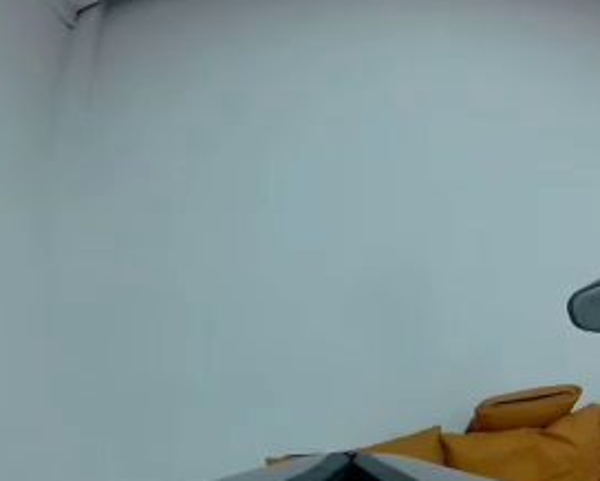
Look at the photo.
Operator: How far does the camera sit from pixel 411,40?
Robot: 1.279m
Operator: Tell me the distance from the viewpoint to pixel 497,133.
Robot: 1.143m
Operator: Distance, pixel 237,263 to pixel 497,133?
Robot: 1.101m
